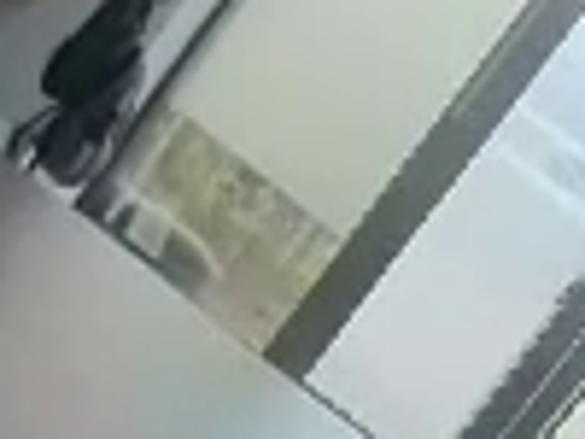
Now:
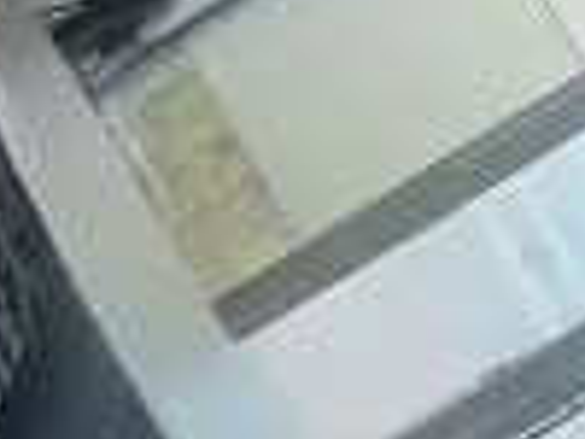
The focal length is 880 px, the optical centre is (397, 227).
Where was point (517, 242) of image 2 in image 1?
[542, 165]
